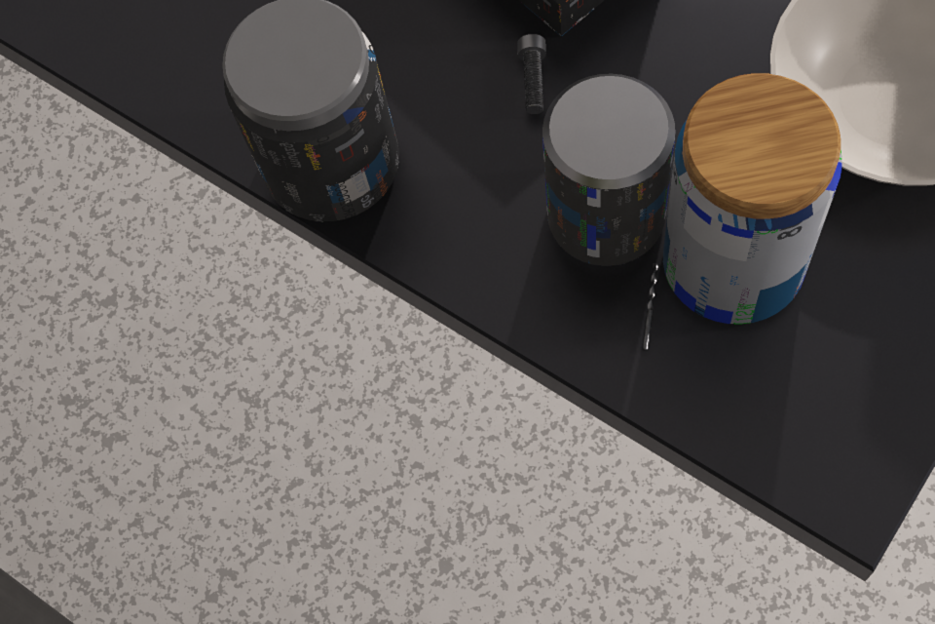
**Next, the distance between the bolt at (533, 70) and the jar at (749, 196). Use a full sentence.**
The bolt at (533, 70) and the jar at (749, 196) sit about 24.5 centimeters from each other.

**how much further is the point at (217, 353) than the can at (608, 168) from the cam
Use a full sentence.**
The additional distance from the camera to the point at (217, 353), beyond the can at (608, 168), is 90.7 centimeters.

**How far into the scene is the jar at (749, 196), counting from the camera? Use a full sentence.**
Along the camera's viewing axis, the jar at (749, 196) is 69.4 centimeters out.

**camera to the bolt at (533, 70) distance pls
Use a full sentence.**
From the lens, the bolt at (533, 70) is about 89.5 centimeters away.

